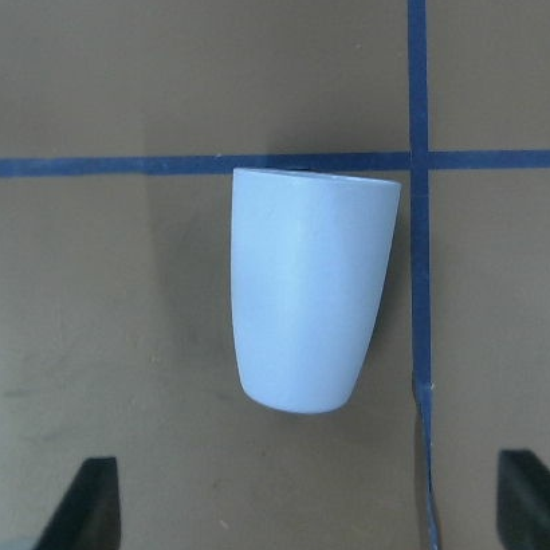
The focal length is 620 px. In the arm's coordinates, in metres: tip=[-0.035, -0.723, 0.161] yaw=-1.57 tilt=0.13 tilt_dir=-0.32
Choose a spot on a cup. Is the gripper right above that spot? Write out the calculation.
Cup: at (313, 234)
Where the gripper would land: (276, 376)
Gap right in the image ~ 0.016 m
Gap up in the image ~ 0.064 m
Image right, in the arm's axes = (cos(yaw), sin(yaw)) = (cos(-1.57), sin(-1.57)) = (0.001, -1.000)
Image up, in the arm's axes = (-sin(yaw), cos(yaw)) = (1.000, 0.001)
Move = gap right * image right + gap up * image up = 0.016 * (0.001, -1.000) + 0.064 * (1.000, 0.001) = (0.064, -0.016) m
Target = tip + move = (-0.035, -0.723) + (0.064, -0.016) = (0.029, -0.739) m
Length of the move = sqrt(0.064**2 + (-0.016)**2) = 0.066 m
Lined up (within 0.02 m)? 0.066 >= 0.02, so no
